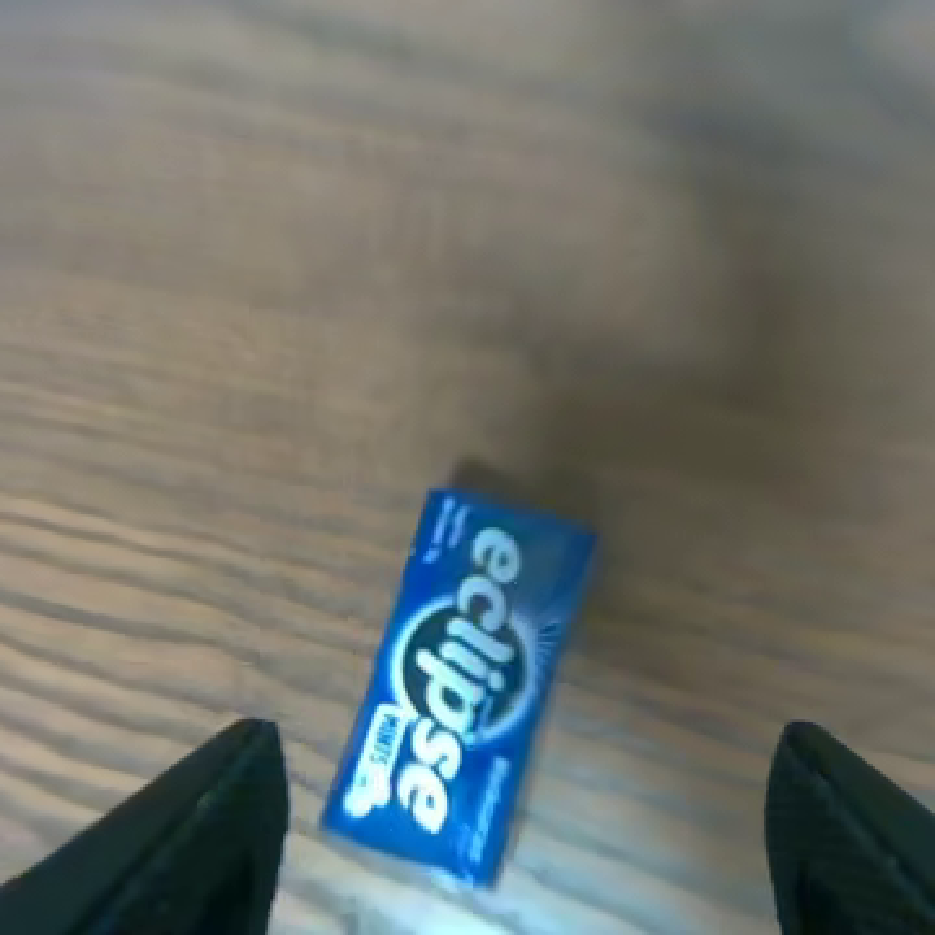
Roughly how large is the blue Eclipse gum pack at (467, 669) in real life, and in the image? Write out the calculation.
True size ≈ 7.6 cm
Edge pixels: (404, 859), (521, 509)
Apparent size = √((521 - 404)² + (859 - 509)²) = 369 px
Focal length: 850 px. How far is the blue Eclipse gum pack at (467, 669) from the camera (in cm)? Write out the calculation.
Distance from the camera = focal length · true size / apparent size = 850 · 7.6 / 369 = 17.5 cm
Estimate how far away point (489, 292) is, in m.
0.224
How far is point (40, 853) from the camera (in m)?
0.203
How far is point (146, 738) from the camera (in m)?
0.206
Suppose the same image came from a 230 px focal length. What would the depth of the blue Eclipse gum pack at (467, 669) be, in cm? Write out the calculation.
Distance from the camera = focal length · true size / apparent size = 230 · 7.6 / 369 = 4.7 cm
